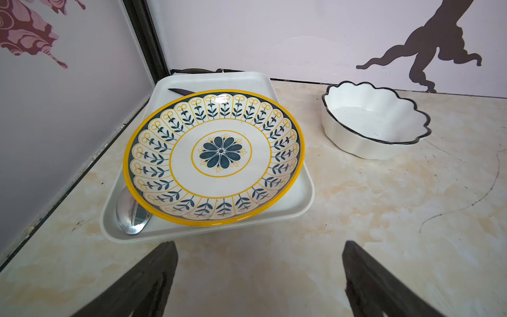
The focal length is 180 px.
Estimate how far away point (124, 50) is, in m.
0.354
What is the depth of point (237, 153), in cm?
22.9
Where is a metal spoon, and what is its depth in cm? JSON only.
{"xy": [132, 216], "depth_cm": 17.7}
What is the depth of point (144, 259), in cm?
7.8
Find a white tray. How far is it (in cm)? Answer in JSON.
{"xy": [294, 203], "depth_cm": 18.9}
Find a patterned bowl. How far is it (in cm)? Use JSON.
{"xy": [214, 160], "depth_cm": 22.4}
